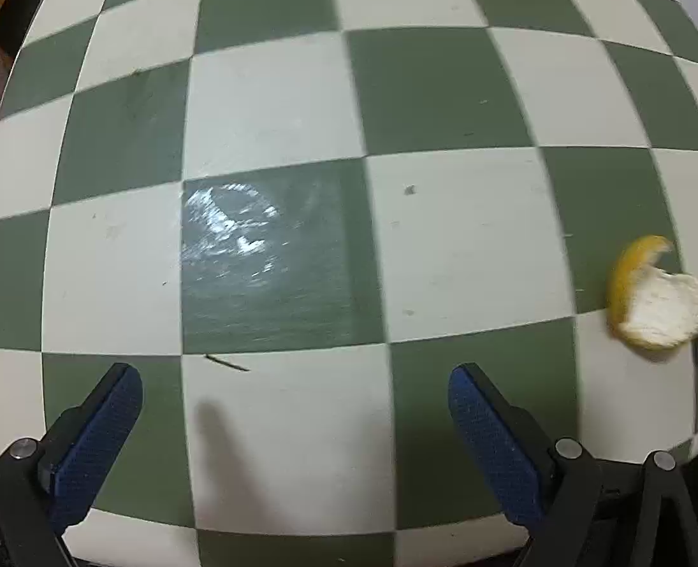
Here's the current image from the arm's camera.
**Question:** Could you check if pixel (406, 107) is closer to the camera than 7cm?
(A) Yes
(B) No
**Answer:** (B) No

